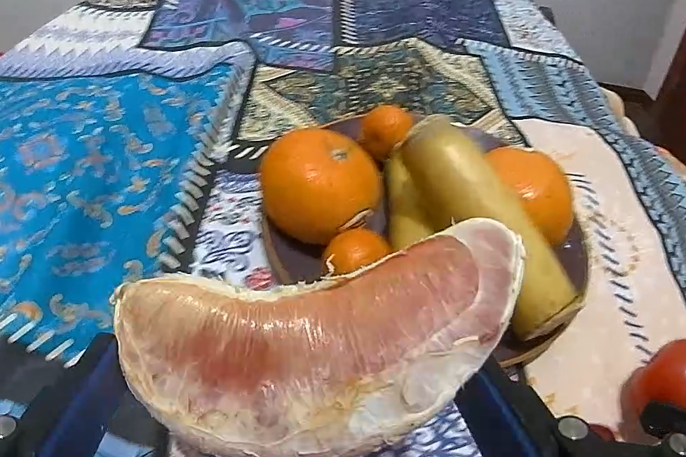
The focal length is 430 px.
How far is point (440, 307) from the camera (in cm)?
8.9
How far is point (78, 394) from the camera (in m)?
0.079
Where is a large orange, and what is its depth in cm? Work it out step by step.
Position in the image: (321, 193)
Opposite edges: (266, 213), (367, 152)
Apparent size = sqrt((367 - 266)**2 + (213 - 152)**2) = 118 px
Actual size ~ 5.9 cm
Distance from the camera = focal length * actual size / apparent size = 430 * 5.9 / 118 = 21.5 cm
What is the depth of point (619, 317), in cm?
20.2
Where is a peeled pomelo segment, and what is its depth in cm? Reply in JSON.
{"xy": [316, 350], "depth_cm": 9.2}
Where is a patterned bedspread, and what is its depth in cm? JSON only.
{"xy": [36, 189], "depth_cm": 22.5}
